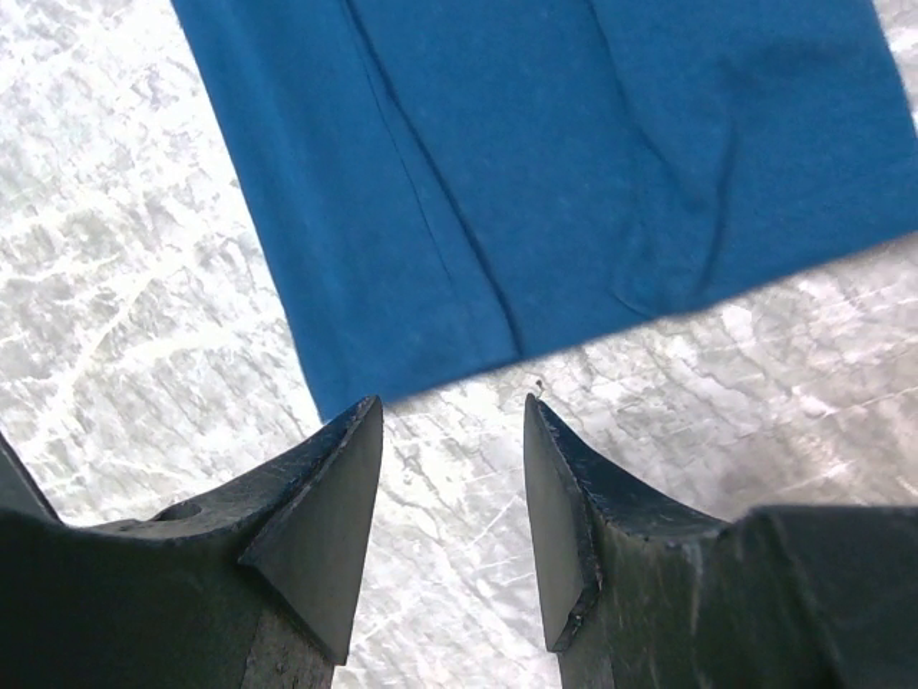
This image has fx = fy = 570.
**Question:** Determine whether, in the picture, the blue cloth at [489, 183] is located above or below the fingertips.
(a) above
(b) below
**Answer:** a

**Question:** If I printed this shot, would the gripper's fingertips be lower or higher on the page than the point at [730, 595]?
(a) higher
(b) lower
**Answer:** a

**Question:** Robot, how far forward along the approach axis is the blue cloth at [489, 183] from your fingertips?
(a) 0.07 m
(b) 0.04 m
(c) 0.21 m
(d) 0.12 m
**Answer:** d

